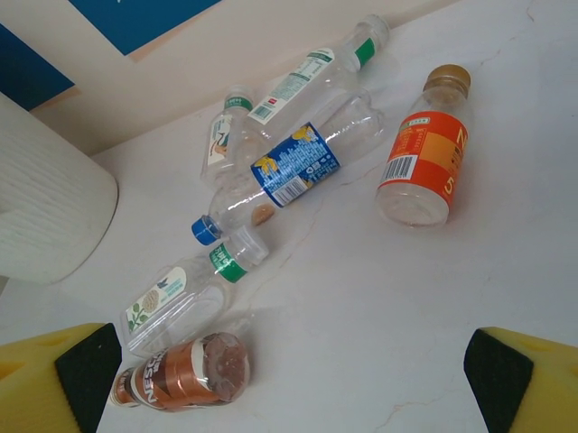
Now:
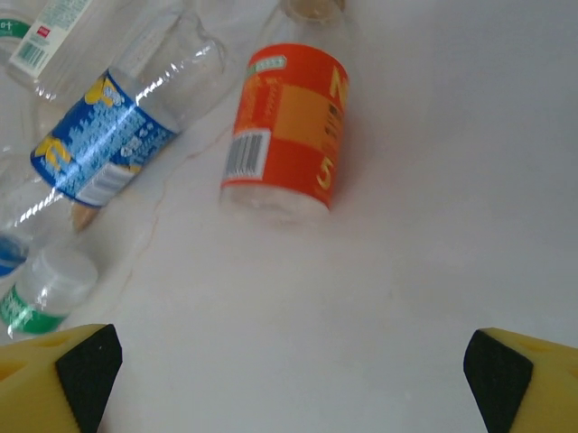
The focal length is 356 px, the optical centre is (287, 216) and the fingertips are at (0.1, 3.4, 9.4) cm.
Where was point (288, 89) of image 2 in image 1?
[430, 135]
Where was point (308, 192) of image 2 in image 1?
[438, 193]
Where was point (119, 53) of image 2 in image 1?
[315, 116]
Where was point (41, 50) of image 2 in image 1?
[270, 110]
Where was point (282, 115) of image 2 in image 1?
[425, 148]
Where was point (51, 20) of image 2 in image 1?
[278, 95]
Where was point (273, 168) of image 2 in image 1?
[417, 175]
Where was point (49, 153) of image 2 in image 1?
[264, 165]
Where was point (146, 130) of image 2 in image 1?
[325, 158]
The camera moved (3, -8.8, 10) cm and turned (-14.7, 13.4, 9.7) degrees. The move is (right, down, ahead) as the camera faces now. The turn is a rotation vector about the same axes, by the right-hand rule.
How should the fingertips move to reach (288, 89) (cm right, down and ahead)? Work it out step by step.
In image 1: (430, 135)
Lens distortion: small
With the camera's turn undone = (430, 135) rotated by (14.7, -13.4, -9.7) degrees = (326, 21)
Parallax in y = 21 − 89 = -68 px
Pixels from centre = 21 − 216 = -195 px
Depth = (focal length × move down − pixels from centre × move ahead) ÷ parallax = (356 × (-8.8) − (-195) × 10) ÷ (-68) = (-3132.8 − (-1950)) ÷ (-68) = -1182.8 ÷ (-68) = 17.4 cm
Right of the camera = (x − centre x) × depth ÷ focal length = (288 − 287) × 17.4 ÷ 356 = 0.0 cm
Down from the camera = (y − centre y) × depth ÷ focal length = (89 − 216) × 17.4 ÷ 356 = -6.2 cm
From the fingertips = (right, down, depth) − fingertips = (0.0, -6.2, 17.4) − (0.1, 3.4, 9.4) = (-0.1, -9.6, 8.0) cm
Between the fingers? no
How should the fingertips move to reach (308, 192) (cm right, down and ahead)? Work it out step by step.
In image 1: (438, 193)
Lens distortion: small
With the camera's turn undone = (438, 193) rotated by (14.7, -13.4, -9.7) degrees = (339, 84)
Parallax in y = 84 − 192 = -108 px
Pixels from centre = 84 − 216 = -132 px
Depth = (focal length × move down − pixels from centre × move ahead) ÷ parallax = (356 × (-8.8) − (-132) × 10) ÷ (-108) = (-3132.8 − (-1320)) ÷ (-108) = -1812.8 ÷ (-108) = 16.8 cm
Right of the camera = (x − centre x) × depth ÷ focal length = (308 − 287) × 16.8 ÷ 356 = 1.0 cm
Down from the camera = (y − centre y) × depth ÷ focal length = (192 − 216) × 16.8 ÷ 356 = -1.1 cm
From the fingertips = (right, down, depth) − fingertips = (1.0, -1.1, 16.8) − (0.1, 3.4, 9.4) = (0.9, -4.5, 7.4) cm
Between the fingers? no
